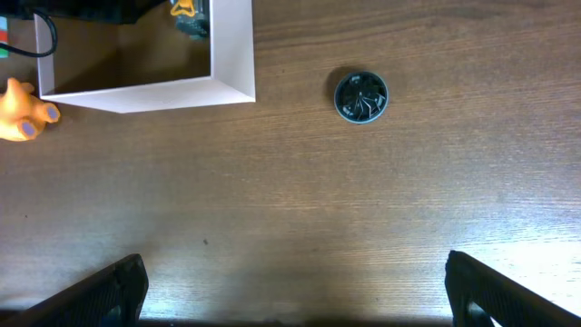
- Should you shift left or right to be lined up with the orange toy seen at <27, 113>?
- The orange toy seen at <27, 113>? left.
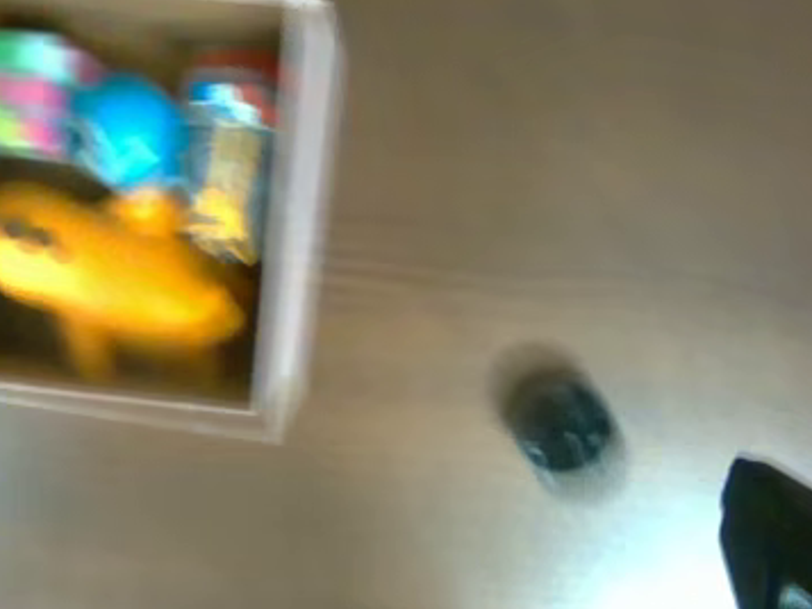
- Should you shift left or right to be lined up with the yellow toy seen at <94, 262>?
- The yellow toy seen at <94, 262>? left.
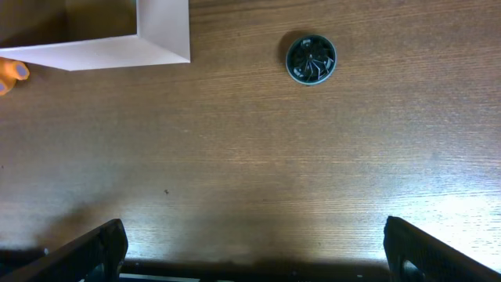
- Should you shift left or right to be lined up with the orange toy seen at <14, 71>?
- The orange toy seen at <14, 71>? left.
